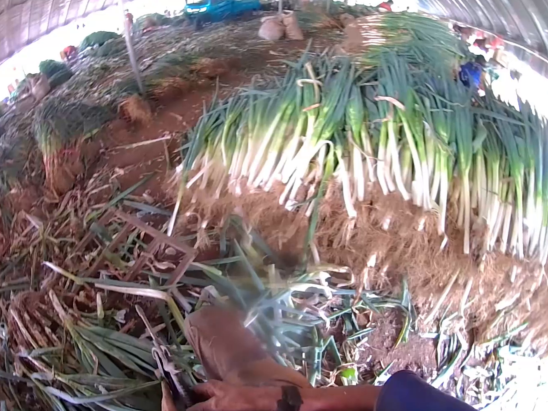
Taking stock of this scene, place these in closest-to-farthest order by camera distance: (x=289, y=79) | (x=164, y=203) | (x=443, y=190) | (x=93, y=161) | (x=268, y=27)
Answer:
1. (x=443, y=190)
2. (x=289, y=79)
3. (x=164, y=203)
4. (x=93, y=161)
5. (x=268, y=27)

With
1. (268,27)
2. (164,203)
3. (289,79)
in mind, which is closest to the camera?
(289,79)

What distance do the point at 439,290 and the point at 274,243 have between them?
0.80m

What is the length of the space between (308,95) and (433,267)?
95.1cm

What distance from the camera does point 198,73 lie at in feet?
9.21

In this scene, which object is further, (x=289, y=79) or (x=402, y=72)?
(x=289, y=79)

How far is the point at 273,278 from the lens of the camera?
1.07 m

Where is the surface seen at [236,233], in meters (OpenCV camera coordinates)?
(-0.183, 0.138, 1.227)

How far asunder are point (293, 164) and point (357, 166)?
28.3cm

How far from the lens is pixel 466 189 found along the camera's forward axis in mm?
812

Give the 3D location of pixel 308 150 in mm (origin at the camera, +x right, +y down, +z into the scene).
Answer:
(156, -249, 1112)

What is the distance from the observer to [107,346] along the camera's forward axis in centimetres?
54.4

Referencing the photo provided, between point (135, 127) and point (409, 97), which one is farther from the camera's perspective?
point (135, 127)

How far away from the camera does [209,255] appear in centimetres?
124.7

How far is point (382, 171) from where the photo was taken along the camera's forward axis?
0.96m

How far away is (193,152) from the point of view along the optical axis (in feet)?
4.70

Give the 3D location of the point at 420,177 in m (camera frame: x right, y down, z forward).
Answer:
(0.574, -0.115, 0.868)

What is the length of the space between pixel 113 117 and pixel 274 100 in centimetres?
192.0

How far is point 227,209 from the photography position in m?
1.24

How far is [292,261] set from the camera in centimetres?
113.2

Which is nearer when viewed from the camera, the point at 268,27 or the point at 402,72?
the point at 402,72

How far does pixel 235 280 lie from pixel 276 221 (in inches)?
12.59

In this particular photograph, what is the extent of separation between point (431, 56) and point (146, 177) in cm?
260.5
